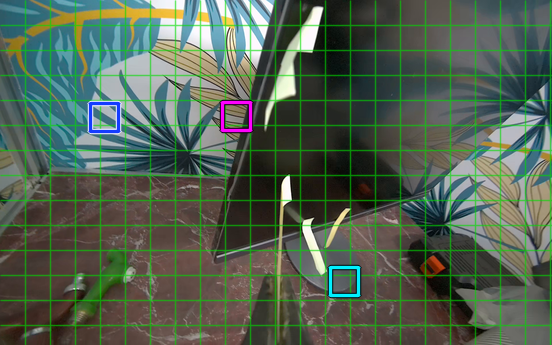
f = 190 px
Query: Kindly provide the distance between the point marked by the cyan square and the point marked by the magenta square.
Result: Approximately 474 millimetres
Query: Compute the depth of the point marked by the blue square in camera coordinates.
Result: Approximately 437 millimetres
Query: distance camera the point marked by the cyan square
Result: Approximately 446 millimetres
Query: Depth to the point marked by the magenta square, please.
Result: Approximately 539 millimetres
